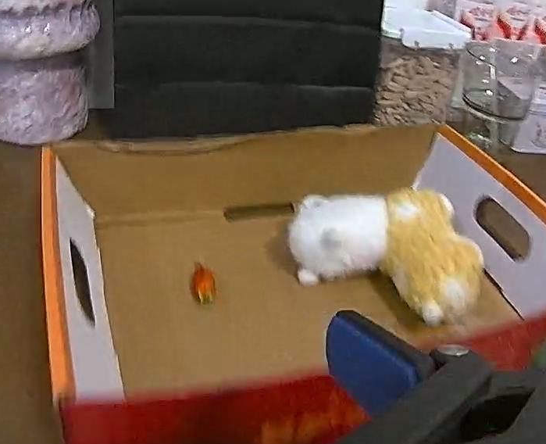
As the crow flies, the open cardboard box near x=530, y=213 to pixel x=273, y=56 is 27.8 centimeters.
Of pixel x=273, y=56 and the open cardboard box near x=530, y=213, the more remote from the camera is pixel x=273, y=56.
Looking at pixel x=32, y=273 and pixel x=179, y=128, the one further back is pixel x=179, y=128.
